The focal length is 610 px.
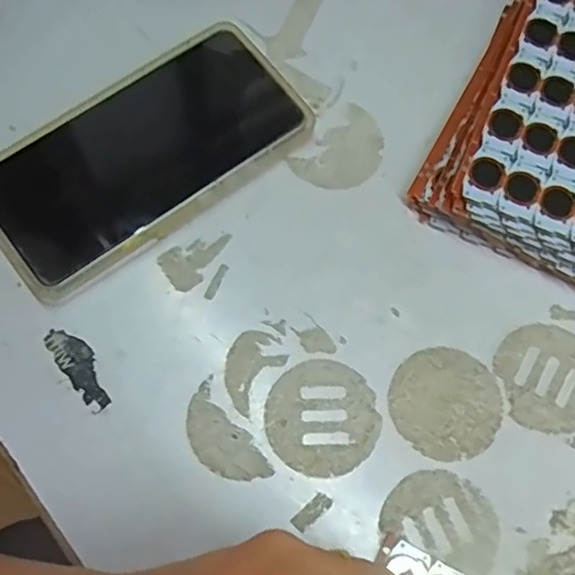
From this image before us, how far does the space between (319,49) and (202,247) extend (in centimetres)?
13.7

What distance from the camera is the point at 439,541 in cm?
27.0

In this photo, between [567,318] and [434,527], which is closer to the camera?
[434,527]

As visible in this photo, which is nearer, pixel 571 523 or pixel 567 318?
pixel 571 523

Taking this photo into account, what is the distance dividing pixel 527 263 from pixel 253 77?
0.569 feet

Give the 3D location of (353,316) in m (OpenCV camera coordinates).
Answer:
(0.033, 0.015, 0.306)

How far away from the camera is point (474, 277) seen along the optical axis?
0.316 m

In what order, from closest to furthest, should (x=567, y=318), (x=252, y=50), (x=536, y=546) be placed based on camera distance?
1. (x=536, y=546)
2. (x=567, y=318)
3. (x=252, y=50)

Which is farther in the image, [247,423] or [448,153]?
[448,153]

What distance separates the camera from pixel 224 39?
13.49 inches

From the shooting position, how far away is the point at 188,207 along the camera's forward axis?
0.309 meters

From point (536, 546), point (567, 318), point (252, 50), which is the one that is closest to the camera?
point (536, 546)

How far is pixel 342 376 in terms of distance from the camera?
29.4 cm

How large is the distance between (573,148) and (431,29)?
112 millimetres

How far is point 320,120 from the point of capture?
341 millimetres

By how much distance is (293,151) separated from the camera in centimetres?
33.2

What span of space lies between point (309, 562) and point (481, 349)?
6.10 inches

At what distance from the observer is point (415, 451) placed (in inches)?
11.16

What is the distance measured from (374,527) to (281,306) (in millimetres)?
114

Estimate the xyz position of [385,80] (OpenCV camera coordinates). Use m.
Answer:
(0.055, -0.115, 0.354)

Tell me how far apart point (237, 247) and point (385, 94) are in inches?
4.85

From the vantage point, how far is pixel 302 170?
332 millimetres

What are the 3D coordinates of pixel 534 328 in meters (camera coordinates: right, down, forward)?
(0.124, 0.021, 0.308)
